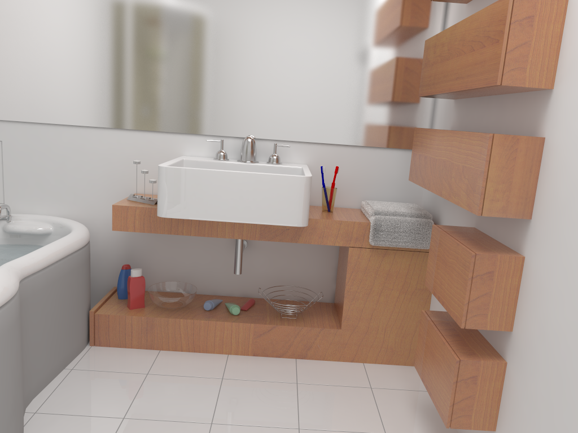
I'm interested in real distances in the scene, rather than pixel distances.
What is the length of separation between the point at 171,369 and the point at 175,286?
519mm

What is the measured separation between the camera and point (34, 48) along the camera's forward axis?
2502 millimetres

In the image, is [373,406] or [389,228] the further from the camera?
[389,228]

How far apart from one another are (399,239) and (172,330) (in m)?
1.17

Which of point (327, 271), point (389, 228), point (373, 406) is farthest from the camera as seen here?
point (327, 271)

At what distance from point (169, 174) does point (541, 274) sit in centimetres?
143

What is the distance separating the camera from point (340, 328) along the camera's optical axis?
244 cm

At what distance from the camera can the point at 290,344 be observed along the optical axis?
2.44 meters

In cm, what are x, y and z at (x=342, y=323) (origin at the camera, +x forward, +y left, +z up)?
(243, -26, -52)

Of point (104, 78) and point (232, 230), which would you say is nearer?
point (232, 230)

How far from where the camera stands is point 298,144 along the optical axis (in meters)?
2.61

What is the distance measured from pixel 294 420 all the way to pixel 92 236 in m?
1.48

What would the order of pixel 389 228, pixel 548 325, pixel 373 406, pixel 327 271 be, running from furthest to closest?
pixel 327 271 > pixel 389 228 > pixel 373 406 > pixel 548 325

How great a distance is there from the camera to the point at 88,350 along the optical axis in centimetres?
240

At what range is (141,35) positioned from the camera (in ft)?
8.18

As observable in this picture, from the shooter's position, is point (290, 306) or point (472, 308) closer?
point (472, 308)

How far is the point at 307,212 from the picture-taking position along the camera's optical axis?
2144mm

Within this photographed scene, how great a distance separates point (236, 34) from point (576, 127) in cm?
170

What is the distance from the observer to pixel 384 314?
242cm

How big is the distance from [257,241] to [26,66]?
1467mm

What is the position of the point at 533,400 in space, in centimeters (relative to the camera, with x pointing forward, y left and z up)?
(142, -69, -52)

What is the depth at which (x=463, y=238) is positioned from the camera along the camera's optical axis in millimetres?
1726

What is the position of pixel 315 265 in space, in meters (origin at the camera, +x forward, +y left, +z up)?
(2.74, -0.15, -0.27)
